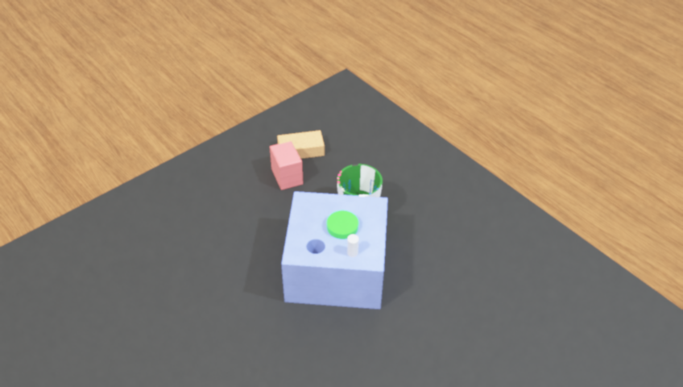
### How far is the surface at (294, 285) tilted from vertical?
around 0 degrees

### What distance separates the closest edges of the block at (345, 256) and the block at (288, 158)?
around 7.0 centimeters

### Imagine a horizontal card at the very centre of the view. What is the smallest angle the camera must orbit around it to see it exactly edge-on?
around 47 degrees

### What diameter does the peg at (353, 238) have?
around 1.1 centimeters

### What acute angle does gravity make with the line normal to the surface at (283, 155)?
around 0 degrees

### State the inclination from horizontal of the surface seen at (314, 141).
around 0 degrees

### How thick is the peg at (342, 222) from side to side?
around 3.5 centimeters

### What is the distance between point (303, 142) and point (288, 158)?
around 6.3 centimeters

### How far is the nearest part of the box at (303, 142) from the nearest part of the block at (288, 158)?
around 0.8 centimeters

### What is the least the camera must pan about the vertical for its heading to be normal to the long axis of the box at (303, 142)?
around 11 degrees

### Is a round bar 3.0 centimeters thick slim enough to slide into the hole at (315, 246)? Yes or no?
no

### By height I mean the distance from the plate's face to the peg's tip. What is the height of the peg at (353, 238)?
around 2.4 centimeters

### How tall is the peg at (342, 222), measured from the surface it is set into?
around 0.8 centimeters

